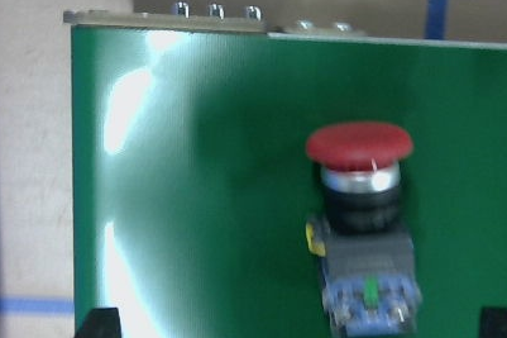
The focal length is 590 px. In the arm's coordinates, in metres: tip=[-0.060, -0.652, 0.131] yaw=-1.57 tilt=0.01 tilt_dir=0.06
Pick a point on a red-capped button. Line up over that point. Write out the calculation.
Red-capped button: at (355, 144)
Going straight down, the gripper lands at: (291, 224)
Error right in the image ≈ 0.026 m
Error up in the image ≈ 0.036 m
Image right, in the arm's axes = (cos(yaw), sin(yaw)) = (cos(-1.57), sin(-1.57)) = (0.001, -1.000)
Image up, in the arm's axes = (-sin(yaw), cos(yaw)) = (1.000, 0.001)
Move = error right × image right + error up × image up = 0.026 × (0.001, -1.000) + 0.036 × (1.000, 0.001) = (0.036, -0.026) m
Target = tip + move = (-0.060, -0.652) + (0.036, -0.026) = (-0.024, -0.678) m
Distance to move = √(0.036² + (-0.026)²) = 0.044 m
Lined up before moving (within 0.02 m)? 0.044 ≥ 0.02, so no
